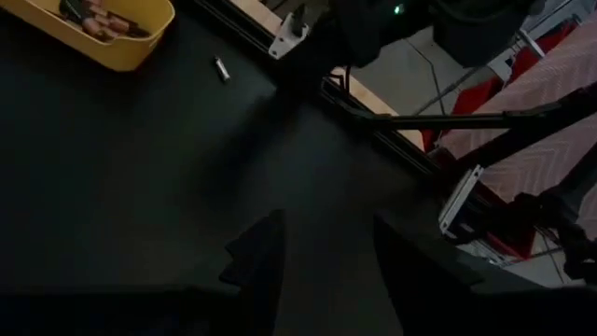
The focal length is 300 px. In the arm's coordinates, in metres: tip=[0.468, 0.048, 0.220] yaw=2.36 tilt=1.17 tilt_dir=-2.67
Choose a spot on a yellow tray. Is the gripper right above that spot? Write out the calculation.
Yellow tray: at (121, 54)
Spot straight below the gripper: below the image
Gap right in the image: about -0.125 m
Gap up in the image: about 0.238 m
Image right, in the arm's axes = (cos(yaw), sin(yaw)) = (cos(2.36), sin(2.36)) = (-0.710, 0.704)
Image up, in the arm's axes = (-sin(yaw), cos(yaw)) = (-0.704, -0.710)
Move = gap right * image right + gap up * image up = -0.125 * (-0.710, 0.704) + 0.238 * (-0.704, -0.710) = (-0.079, -0.257) m
Target = tip + move = (0.468, 0.048) + (-0.079, -0.257) = (0.389, -0.209) m
Length of the move = sqrt((-0.079)^2 + (-0.257)^2) = 0.269 m
Lined up (within 0.02 m)? 0.269 >= 0.02, so no
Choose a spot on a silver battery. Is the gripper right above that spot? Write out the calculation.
Silver battery: at (222, 71)
Spot straight below the gripper: below the image
Gap right in the image: about -0.020 m
Gap up in the image: about 0.332 m
Image right, in the arm's axes = (cos(yaw), sin(yaw)) = (cos(2.36), sin(2.36)) = (-0.710, 0.704)
Image up, in the arm's axes = (-sin(yaw), cos(yaw)) = (-0.704, -0.710)
Move = gap right * image right + gap up * image up = -0.020 * (-0.710, 0.704) + 0.332 * (-0.704, -0.710) = (-0.220, -0.250) m
Target = tip + move = (0.468, 0.048) + (-0.220, -0.250) = (0.248, -0.202) m
Length of the move = sqrt((-0.220)^2 + (-0.250)^2) = 0.333 m
Lined up (within 0.02 m)? 0.333 >= 0.02, so no
